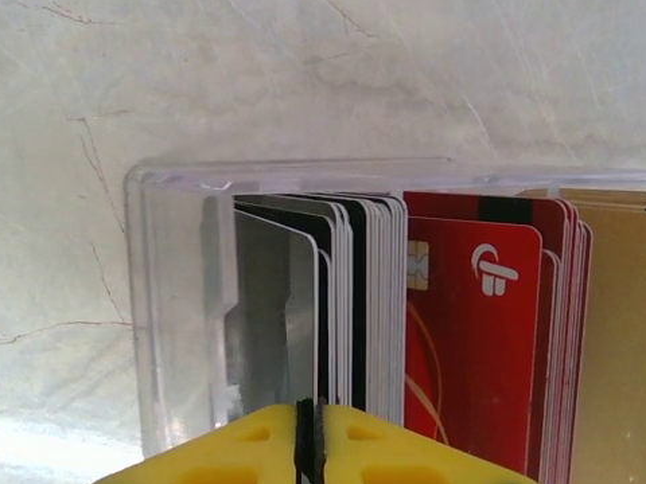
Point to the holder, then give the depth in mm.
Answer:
[166, 299], 143 mm

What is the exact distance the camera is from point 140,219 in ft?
0.449

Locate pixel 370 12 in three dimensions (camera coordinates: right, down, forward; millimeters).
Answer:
(13, -65, 149)

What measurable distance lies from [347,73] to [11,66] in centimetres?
8.6

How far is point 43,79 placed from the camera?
0.405 ft

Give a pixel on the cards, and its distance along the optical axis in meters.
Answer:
(475, 327), 0.113 meters

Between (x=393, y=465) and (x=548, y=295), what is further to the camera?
(x=548, y=295)

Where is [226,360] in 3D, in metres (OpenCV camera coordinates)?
(-0.028, 0.034, 0.151)

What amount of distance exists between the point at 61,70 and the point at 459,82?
4.43 inches

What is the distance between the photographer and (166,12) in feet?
0.429

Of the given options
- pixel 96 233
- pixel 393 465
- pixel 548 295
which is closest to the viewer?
pixel 393 465

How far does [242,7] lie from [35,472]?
0.136m

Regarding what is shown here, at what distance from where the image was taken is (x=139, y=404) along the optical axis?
0.476ft

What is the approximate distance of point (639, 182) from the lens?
0.195 meters

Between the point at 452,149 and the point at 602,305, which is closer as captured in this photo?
the point at 602,305

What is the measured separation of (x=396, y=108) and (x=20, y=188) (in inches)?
4.10

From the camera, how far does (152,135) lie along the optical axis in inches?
5.30

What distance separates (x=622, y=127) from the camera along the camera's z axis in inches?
7.41

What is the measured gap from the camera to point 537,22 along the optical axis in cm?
16.9
